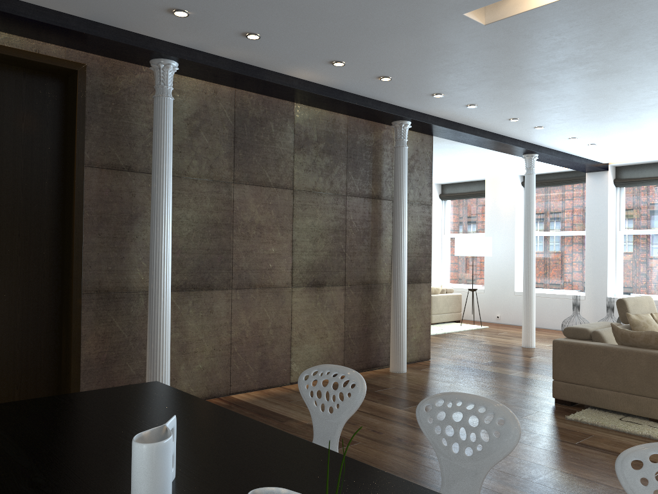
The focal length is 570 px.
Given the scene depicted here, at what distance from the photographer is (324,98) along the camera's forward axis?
223 inches

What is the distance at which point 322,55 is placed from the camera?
4.75m

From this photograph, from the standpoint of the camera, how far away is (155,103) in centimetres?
463

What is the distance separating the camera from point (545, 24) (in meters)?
4.05

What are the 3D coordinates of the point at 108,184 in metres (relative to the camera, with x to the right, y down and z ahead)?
(-1.78, -0.51, 4.61)

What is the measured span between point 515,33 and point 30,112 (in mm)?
3748

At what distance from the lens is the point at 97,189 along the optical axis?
4553 mm

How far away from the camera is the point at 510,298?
11.4 metres

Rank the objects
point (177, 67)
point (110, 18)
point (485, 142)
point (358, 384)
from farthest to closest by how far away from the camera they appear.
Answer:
point (485, 142), point (177, 67), point (110, 18), point (358, 384)

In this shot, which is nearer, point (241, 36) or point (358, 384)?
point (358, 384)

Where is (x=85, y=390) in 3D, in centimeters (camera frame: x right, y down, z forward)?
(-192, 113, 449)

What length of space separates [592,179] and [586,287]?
1.94 m

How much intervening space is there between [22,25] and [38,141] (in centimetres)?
90

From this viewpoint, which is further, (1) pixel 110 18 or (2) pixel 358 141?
(2) pixel 358 141

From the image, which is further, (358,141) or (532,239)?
(532,239)

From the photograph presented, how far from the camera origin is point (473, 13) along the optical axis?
3.99 m

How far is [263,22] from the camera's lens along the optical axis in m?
4.09

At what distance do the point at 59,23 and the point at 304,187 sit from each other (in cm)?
274

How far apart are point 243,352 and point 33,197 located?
2.28 metres

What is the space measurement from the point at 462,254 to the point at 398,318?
4.63m

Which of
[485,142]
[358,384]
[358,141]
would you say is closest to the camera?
[358,384]

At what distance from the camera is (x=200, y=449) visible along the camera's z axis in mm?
1753

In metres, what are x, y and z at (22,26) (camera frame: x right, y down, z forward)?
(-2.13, -1.53, 3.97)
